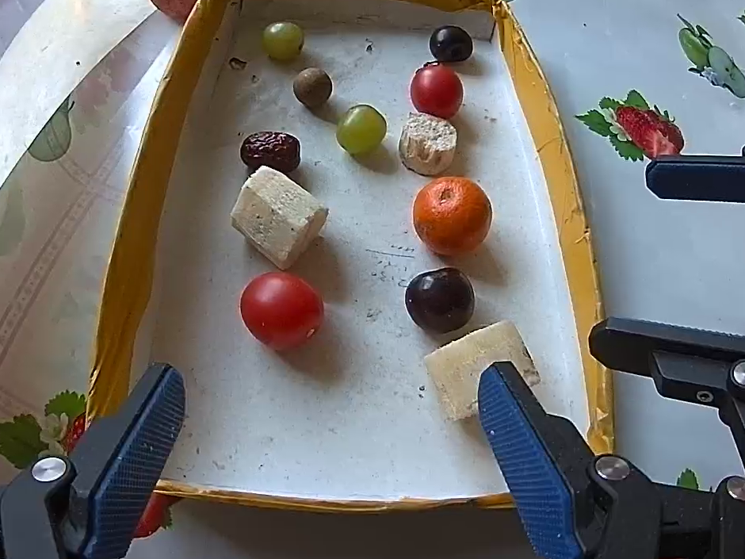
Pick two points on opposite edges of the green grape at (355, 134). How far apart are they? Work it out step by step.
True span ≈ 2.6 cm
Opposite edges: (342, 148), (378, 112)
Span in the image = √((378 - 342)² + (148 - 112)²) = 51 px
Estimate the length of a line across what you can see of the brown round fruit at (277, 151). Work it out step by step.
True span ≈ 3.0 cm
Opposite edges: (240, 149), (299, 153)
Span in the image = √((299 - 240)² + (153 - 149)²) = 59 px
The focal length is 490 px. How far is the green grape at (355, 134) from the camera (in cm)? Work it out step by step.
Depth = focal length × true span / span in the image = 490 × 2.6 / 51 = 25.0 cm
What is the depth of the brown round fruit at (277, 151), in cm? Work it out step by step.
Depth = focal length × true span / span in the image = 490 × 3.0 / 59 = 24.9 cm
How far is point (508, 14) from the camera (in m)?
0.275
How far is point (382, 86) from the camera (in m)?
0.284
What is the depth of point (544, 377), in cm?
19.4
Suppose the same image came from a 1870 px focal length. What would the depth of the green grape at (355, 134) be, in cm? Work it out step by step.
Depth = focal length × true span / span in the image = 1870 × 2.6 / 51 = 95.3 cm
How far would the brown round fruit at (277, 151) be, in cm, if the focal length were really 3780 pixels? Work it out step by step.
Depth = focal length × true span / span in the image = 3780 × 3.0 / 59 = 192.2 cm
